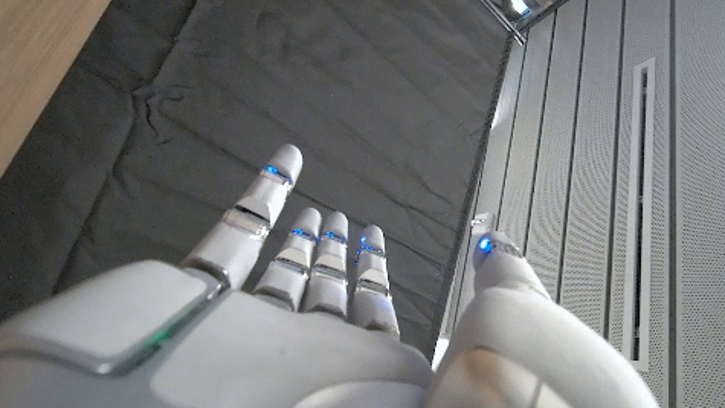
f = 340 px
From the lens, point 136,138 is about 23 inches away.
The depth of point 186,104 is 25 inches.
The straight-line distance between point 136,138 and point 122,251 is 7 inches.
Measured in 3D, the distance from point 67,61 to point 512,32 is 46 inches.
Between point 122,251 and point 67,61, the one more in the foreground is point 67,61.
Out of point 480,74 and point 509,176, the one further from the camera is point 509,176.
